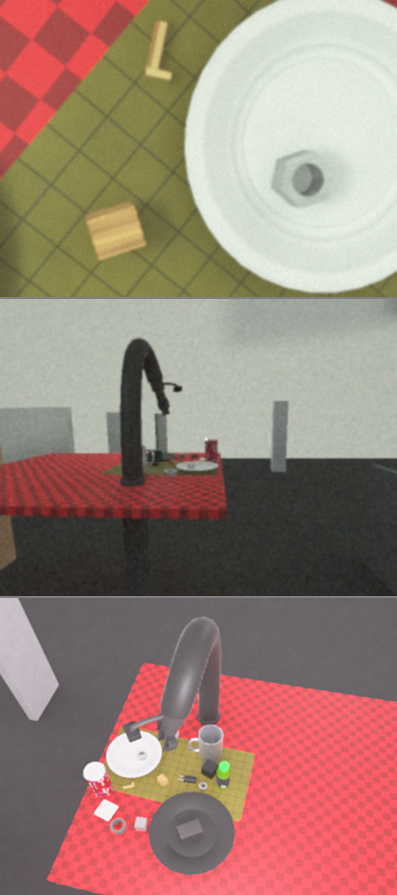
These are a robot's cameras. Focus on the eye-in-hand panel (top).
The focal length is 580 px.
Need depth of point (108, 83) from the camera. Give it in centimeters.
35.5 cm
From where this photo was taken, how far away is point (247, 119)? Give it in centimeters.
37.4 cm
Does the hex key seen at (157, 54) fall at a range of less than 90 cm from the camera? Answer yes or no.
yes
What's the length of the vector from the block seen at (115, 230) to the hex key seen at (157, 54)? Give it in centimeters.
11.0 cm
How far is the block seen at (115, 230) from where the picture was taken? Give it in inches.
13.2 in
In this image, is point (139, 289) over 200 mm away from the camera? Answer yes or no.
yes
